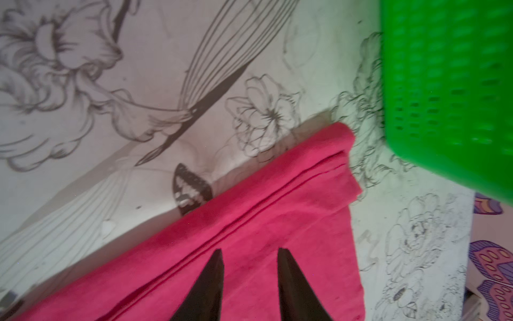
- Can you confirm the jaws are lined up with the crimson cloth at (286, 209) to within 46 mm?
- Yes.
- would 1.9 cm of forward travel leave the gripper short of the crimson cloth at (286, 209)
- Yes.
